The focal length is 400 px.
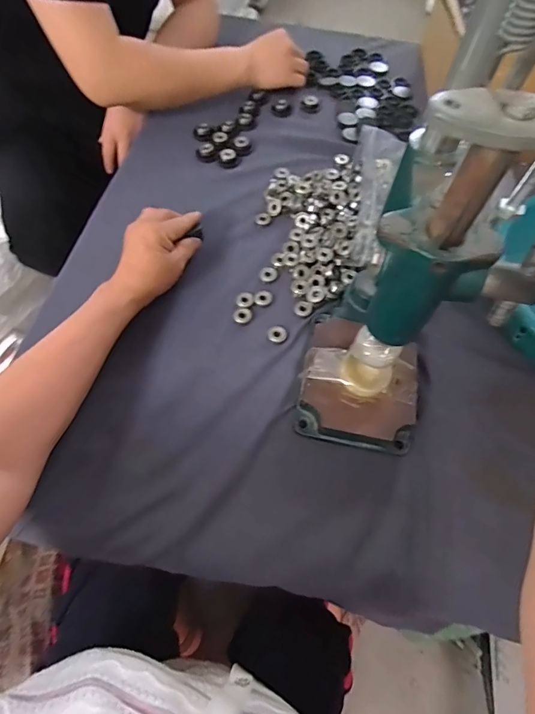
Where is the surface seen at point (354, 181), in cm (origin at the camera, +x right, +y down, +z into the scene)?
(12.4, -24.8, 56.3)

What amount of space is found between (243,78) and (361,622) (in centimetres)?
96.1

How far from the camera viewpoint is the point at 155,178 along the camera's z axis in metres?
0.59

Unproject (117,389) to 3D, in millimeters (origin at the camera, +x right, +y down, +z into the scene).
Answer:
(-155, 34, 409)

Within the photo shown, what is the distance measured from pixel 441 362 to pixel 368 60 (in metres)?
0.66

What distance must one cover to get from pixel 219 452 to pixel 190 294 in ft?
0.64

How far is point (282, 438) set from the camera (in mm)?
393

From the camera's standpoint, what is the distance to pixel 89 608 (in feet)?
1.32

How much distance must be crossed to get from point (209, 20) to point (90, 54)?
350 millimetres

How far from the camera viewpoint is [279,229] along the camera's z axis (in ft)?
1.76

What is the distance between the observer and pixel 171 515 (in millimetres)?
361

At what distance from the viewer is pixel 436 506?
369 millimetres

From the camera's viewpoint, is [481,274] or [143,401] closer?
[481,274]

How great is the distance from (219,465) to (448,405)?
24.6 cm

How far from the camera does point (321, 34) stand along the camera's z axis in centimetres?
79.9

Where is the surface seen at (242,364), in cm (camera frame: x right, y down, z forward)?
(-2.7, 0.8, 43.9)

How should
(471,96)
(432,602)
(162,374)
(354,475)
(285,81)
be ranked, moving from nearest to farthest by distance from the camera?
(471,96), (432,602), (354,475), (162,374), (285,81)

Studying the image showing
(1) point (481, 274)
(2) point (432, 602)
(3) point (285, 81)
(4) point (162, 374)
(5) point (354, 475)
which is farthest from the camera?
(3) point (285, 81)

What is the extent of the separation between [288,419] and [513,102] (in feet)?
0.99

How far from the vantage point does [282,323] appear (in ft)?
1.52

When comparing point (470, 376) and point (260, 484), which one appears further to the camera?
point (470, 376)

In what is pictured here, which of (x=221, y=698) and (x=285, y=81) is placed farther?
(x=285, y=81)

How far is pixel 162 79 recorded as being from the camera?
1.946 ft
